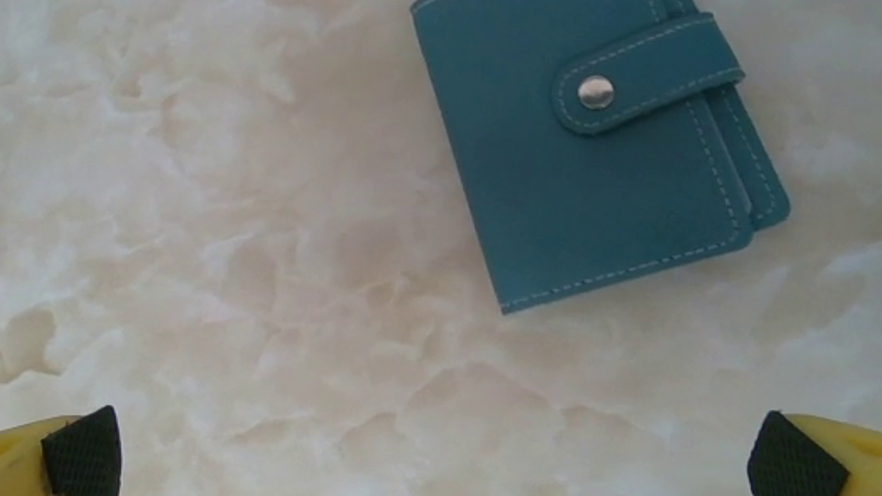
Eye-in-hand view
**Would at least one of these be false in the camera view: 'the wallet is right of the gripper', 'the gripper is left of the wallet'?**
no

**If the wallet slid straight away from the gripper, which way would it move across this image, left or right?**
right

